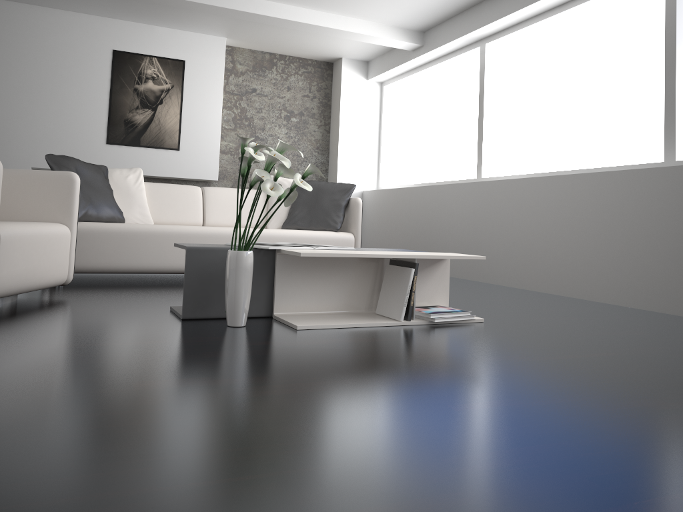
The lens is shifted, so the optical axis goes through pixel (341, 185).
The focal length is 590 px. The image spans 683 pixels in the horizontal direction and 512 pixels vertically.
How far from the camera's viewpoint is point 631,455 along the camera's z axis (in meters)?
1.18

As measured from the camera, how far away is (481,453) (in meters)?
1.16

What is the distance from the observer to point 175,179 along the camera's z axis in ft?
21.6

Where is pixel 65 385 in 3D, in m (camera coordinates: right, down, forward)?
(-0.70, 0.51, 1.49)

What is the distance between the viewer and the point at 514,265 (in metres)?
4.67

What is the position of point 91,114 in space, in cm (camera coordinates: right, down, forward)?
(-258, -74, 606)

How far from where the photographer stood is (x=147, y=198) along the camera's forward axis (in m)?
4.49

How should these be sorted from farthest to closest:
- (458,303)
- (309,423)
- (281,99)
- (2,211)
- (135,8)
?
(281,99)
(135,8)
(458,303)
(2,211)
(309,423)

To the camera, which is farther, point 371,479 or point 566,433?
point 566,433

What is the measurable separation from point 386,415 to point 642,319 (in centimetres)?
235

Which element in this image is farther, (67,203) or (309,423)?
(67,203)

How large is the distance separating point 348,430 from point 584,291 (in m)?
3.22

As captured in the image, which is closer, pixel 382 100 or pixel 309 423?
pixel 309 423

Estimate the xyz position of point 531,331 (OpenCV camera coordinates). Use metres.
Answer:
(0.84, 0.65, 2.61)

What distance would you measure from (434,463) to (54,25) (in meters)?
6.15

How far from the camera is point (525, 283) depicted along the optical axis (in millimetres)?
4550

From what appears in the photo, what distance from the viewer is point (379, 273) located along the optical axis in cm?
290

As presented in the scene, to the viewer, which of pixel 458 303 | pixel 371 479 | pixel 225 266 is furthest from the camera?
pixel 458 303

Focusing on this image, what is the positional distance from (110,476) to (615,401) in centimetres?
126

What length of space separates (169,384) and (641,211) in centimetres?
315

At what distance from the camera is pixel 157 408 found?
1340 mm

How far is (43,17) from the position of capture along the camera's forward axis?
233 inches

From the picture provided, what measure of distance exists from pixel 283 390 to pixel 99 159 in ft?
17.0
